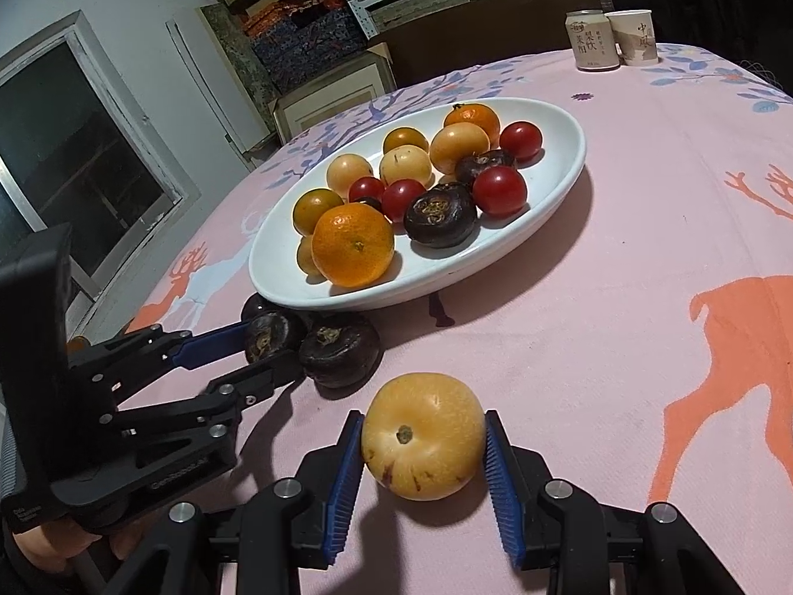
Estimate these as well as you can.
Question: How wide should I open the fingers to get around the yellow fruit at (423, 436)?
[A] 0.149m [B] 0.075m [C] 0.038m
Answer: [C] 0.038m

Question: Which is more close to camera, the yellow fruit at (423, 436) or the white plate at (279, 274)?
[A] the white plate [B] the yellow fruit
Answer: [B] the yellow fruit

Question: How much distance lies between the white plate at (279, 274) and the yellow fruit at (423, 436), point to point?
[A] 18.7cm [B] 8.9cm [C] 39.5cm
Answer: [A] 18.7cm

